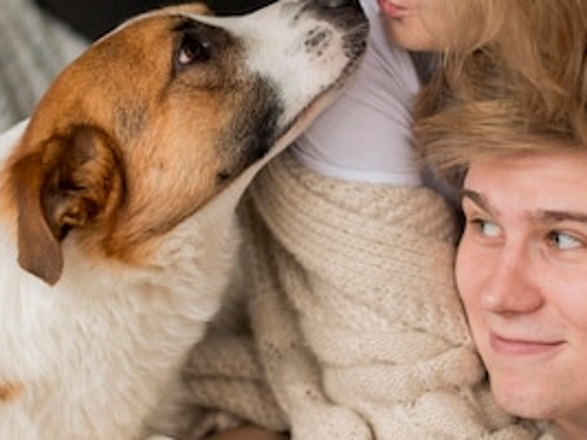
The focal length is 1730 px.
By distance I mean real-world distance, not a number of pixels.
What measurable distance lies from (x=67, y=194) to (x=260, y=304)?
0.30m

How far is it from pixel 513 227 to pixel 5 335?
0.51 meters

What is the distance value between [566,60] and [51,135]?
0.50 m

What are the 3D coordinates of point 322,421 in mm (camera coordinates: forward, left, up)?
(1753, -29, -204)

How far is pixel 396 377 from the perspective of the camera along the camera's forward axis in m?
1.71

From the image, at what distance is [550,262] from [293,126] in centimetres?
29

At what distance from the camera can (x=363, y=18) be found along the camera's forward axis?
1.73 metres

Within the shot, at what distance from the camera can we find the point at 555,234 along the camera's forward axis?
1.70m

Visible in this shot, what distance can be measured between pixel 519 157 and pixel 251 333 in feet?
1.43

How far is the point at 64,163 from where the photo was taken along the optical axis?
167 centimetres

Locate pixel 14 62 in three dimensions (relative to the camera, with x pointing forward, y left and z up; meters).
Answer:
(2.52, 0.41, 0.23)

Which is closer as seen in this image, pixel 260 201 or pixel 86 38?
pixel 260 201

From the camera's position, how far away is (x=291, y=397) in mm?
1807

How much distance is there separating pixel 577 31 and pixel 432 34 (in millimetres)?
173

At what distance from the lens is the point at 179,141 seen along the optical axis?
171cm

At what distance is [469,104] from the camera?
166cm

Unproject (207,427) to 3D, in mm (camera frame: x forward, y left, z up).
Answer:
(1956, 97, -235)

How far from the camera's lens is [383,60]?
1807 millimetres

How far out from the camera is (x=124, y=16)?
2.50 meters

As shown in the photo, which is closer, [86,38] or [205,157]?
[205,157]
